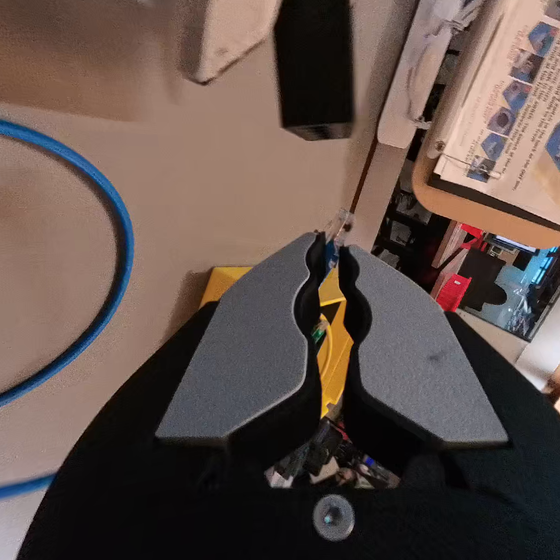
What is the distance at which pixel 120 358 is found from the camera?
0.988 ft

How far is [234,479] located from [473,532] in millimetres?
36

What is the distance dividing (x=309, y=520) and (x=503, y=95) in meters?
0.467

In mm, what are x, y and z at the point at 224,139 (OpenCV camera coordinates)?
(-39, -108, 277)

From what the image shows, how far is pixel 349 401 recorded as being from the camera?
0.254 feet

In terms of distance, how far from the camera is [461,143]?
15.10 inches

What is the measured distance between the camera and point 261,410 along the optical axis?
0.070m

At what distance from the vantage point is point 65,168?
0.206 metres

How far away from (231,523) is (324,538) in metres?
0.013

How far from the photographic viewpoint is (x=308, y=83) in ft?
0.344

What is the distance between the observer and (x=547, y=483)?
5.2 cm

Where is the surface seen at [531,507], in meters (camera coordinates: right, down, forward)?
(0.039, 0.035, 0.050)

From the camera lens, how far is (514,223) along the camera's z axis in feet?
1.375

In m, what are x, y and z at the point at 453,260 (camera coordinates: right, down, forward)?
(0.978, -0.112, 1.853)

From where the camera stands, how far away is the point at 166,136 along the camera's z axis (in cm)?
23.9
